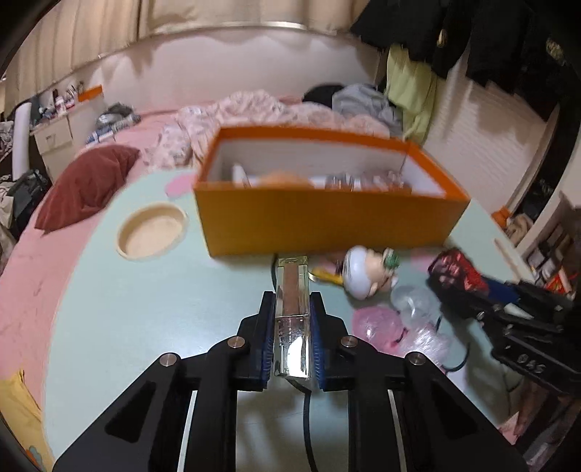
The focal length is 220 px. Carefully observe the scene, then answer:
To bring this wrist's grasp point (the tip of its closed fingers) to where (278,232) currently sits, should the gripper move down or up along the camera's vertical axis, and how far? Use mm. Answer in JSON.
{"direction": "up", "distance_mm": 42}

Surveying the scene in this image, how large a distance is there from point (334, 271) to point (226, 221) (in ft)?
0.305

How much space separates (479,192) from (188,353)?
97.2 centimetres

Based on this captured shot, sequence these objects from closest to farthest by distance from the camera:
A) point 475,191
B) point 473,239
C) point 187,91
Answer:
point 473,239 < point 475,191 < point 187,91

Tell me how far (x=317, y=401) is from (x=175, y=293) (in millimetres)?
125

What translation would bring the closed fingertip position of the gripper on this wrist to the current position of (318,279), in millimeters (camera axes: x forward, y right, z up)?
(39, 22, 7)

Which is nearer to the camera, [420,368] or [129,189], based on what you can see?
[420,368]

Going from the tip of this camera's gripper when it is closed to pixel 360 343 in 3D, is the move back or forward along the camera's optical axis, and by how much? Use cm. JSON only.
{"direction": "back", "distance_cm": 5.5}

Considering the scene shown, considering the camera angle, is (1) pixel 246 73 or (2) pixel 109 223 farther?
(1) pixel 246 73

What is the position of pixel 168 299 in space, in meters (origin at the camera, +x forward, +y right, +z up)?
(0.146, -0.092, -0.043)

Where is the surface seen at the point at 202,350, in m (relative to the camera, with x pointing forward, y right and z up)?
(0.126, -0.057, -0.070)

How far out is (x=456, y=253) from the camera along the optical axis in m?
0.150

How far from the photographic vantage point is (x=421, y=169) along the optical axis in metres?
0.233

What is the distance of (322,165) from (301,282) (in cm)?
18.5

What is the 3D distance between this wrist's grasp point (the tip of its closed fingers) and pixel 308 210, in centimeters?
5.9

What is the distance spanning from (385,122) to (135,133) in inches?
54.21

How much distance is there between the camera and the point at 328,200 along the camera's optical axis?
0.460 feet

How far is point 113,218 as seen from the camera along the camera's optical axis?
194mm

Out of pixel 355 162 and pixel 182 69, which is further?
pixel 182 69

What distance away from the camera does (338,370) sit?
0.216 ft

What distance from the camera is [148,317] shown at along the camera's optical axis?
13.3 centimetres

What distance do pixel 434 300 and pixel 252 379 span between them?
0.174m

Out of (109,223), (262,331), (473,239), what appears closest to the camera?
(262,331)

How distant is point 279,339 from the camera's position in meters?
0.098

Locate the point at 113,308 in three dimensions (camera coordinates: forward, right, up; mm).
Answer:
(131, -141, -52)

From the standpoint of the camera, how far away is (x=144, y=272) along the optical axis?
6.21 inches

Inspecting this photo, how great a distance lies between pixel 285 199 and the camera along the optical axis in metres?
0.136
